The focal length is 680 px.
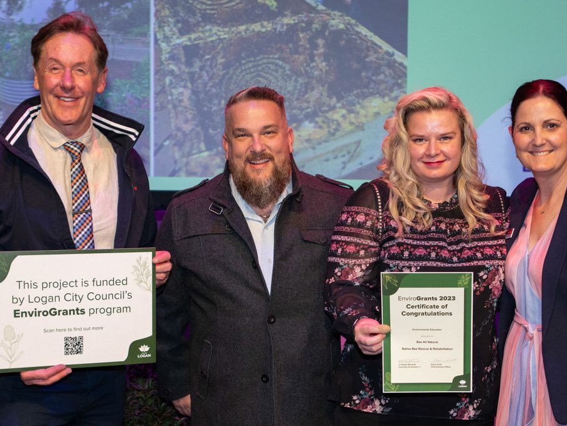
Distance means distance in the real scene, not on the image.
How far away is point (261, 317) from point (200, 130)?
1973 millimetres

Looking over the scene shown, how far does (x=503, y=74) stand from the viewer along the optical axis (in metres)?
4.13

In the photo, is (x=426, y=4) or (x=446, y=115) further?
(x=426, y=4)

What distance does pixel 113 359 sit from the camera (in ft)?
7.48

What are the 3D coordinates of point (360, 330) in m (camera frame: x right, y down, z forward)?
(0.24, 0.37, 2.14)

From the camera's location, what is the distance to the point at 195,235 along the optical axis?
101 inches

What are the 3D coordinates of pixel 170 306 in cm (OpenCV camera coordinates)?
(-44, 37, 269)

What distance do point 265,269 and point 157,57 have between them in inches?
82.4

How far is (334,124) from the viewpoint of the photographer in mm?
4202

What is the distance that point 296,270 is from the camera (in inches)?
98.2

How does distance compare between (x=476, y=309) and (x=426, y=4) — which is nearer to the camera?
(x=476, y=309)

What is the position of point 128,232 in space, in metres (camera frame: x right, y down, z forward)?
(-0.57, 0.07, 2.49)

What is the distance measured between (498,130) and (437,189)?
77.3 inches

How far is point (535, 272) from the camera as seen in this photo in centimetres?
232

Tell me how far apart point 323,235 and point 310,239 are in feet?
0.19

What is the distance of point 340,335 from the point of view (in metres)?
2.38

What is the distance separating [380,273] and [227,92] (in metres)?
2.18

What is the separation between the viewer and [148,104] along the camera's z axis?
4.15 metres

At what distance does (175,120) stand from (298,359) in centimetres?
214

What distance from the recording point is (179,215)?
8.56 feet
